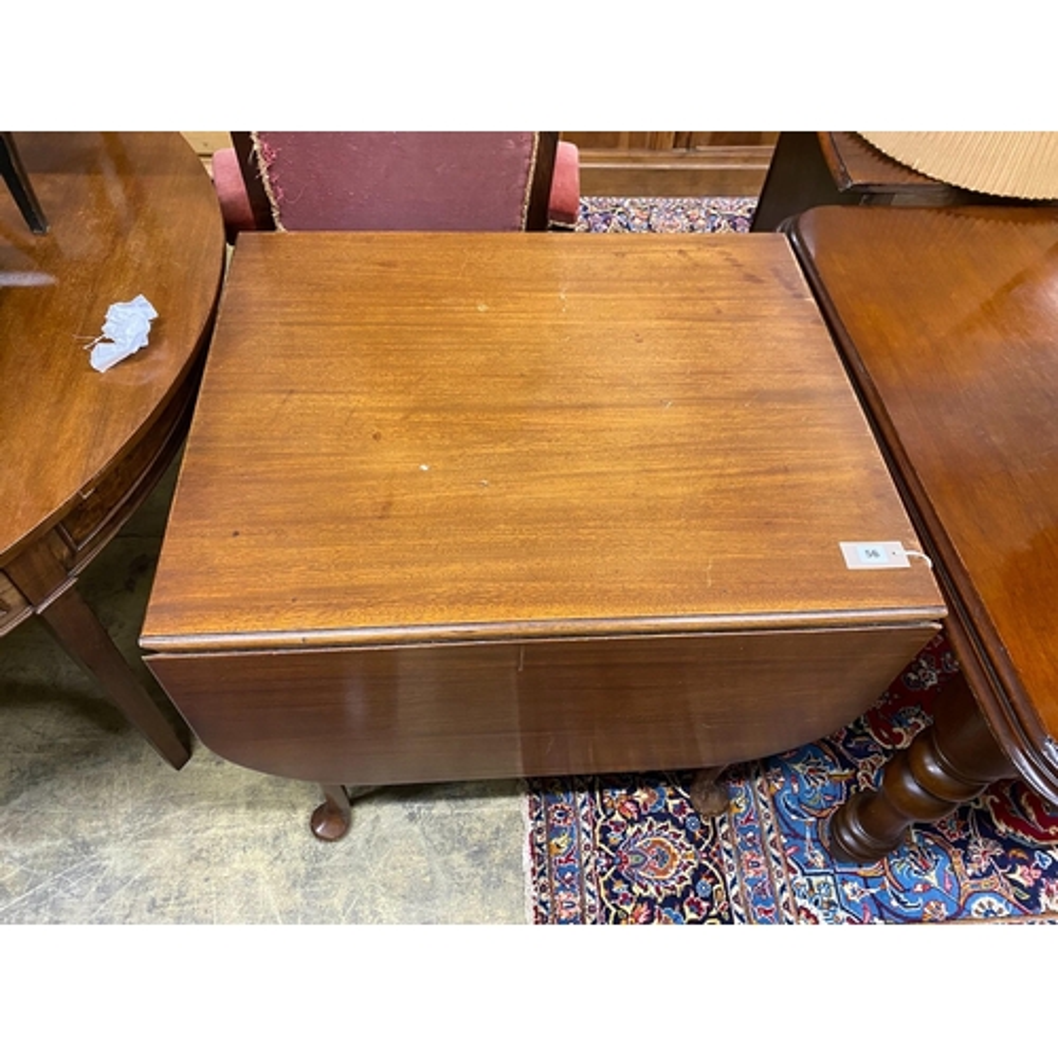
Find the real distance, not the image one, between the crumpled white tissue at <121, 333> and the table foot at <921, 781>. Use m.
1.14 m.
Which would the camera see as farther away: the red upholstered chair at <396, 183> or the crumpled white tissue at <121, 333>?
The red upholstered chair.
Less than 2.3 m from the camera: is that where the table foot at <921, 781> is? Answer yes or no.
Yes.
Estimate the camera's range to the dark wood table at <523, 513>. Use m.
1.22 m.
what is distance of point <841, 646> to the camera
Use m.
1.20 m.
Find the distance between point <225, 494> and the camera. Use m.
1.22 m.
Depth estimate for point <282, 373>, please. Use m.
1.33 m.
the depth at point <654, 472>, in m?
1.26 m.
